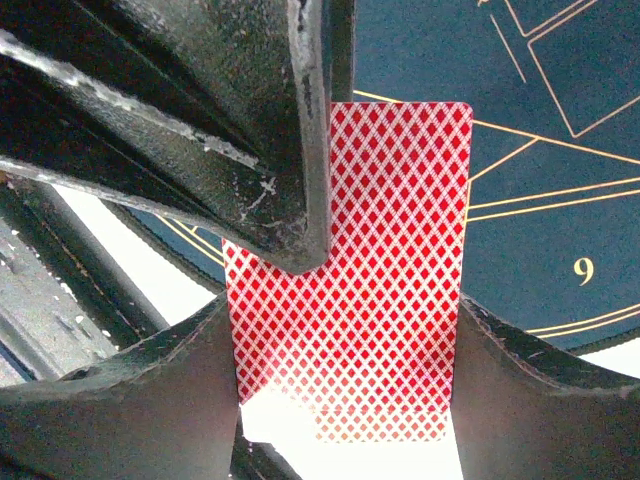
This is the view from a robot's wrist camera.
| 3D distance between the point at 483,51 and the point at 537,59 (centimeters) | 3.1 |
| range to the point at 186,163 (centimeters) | 8.2 |
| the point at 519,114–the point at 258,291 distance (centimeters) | 19.5 |
